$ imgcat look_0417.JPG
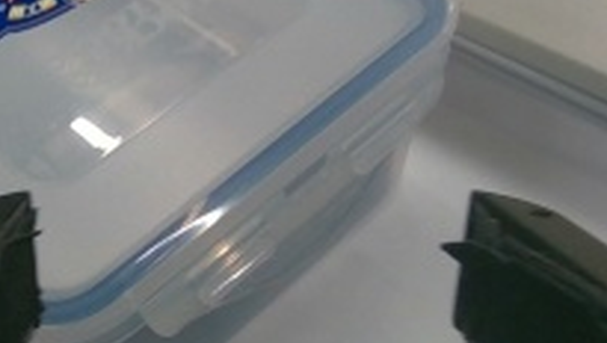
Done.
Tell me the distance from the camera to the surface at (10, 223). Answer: 8.1 centimetres
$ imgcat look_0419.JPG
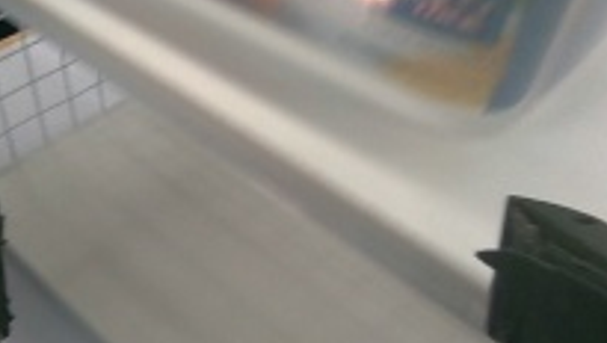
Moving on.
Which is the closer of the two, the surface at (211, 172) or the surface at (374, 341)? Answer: the surface at (374, 341)
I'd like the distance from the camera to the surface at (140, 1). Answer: 20.4 centimetres
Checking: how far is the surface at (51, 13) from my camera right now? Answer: 19.5 centimetres
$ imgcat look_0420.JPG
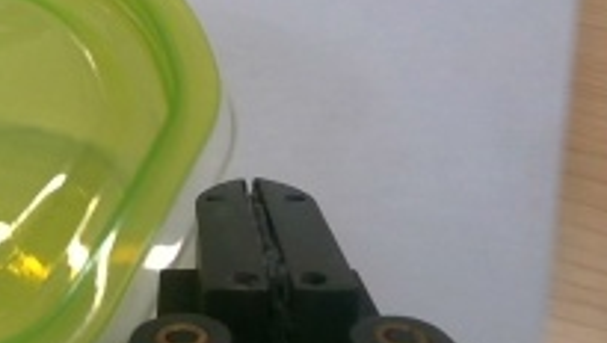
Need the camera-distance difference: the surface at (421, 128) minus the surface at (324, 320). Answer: 10.8 centimetres
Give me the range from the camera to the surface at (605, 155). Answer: 20.5 centimetres
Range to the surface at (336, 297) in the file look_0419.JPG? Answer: 35.2 centimetres
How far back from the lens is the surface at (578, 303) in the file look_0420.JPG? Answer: 18.2 centimetres
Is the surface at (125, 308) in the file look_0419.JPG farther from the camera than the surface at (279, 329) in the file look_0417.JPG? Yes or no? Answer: yes
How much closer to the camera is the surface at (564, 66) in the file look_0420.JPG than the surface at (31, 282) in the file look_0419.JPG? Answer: 14.7 centimetres
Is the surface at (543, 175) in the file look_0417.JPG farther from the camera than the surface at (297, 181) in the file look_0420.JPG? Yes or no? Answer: yes
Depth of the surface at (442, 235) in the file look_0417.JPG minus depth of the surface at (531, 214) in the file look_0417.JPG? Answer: 9.8 centimetres
